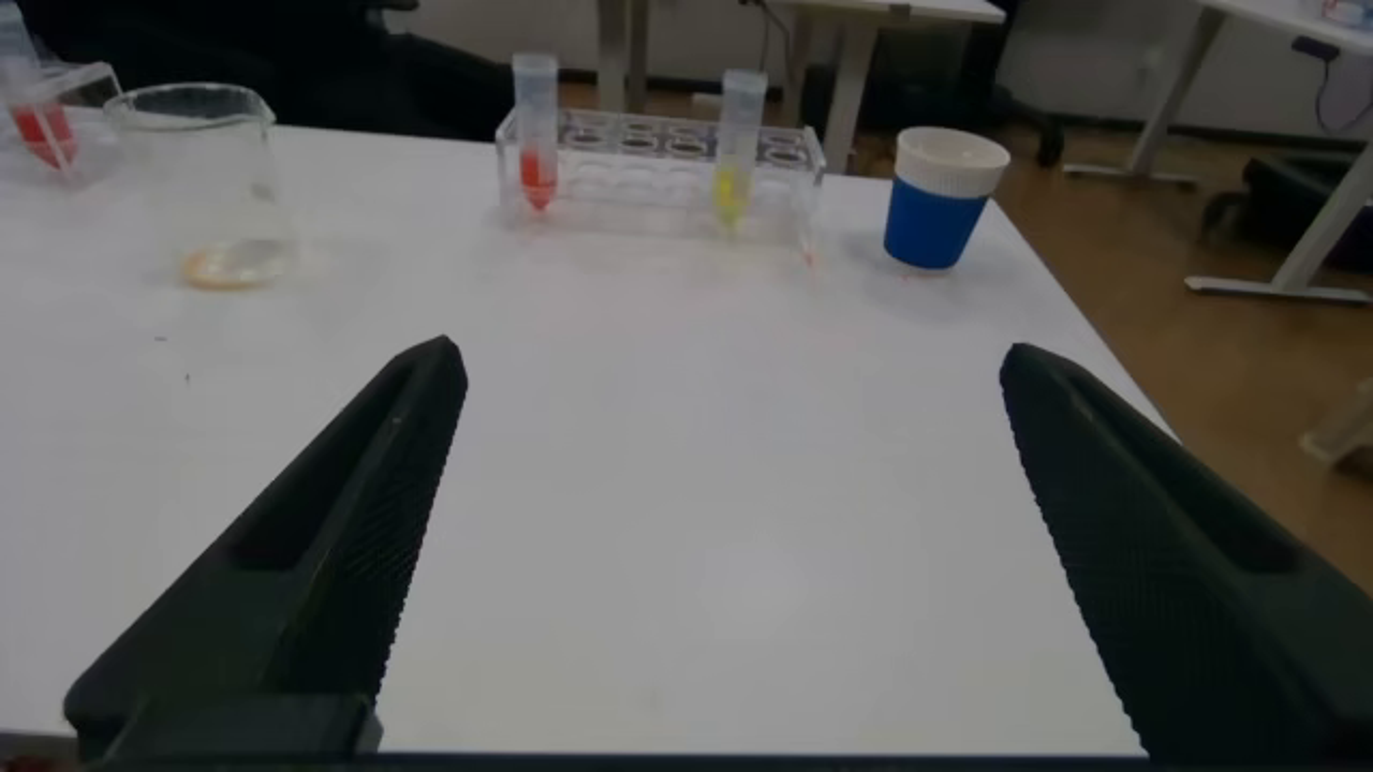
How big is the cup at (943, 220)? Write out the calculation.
Actual span ≈ 9.9 cm
Endpoints: (937, 268), (955, 132)
Apparent span = √((955 - 937)² + (268 - 132)²) = 137 px
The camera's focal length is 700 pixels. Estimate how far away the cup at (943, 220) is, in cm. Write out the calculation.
Depth = focal length · actual span / apparent span = 700 · 9.9 / 137 = 50.6 cm
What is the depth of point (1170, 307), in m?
2.022
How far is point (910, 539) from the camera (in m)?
0.333
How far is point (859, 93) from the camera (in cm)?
173.5
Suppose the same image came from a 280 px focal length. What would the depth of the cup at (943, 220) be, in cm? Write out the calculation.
Depth = focal length · actual span / apparent span = 280 · 9.9 / 137 = 20.2 cm
